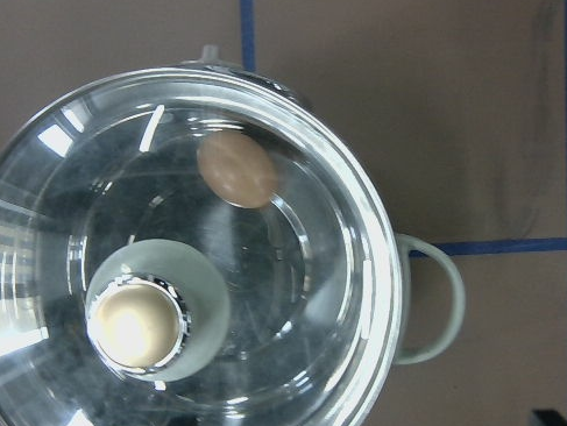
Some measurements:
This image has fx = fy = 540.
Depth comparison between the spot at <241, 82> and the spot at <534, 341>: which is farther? The spot at <534, 341>.
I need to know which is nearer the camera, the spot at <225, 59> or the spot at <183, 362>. The spot at <183, 362>.
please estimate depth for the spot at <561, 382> 39.8 cm.
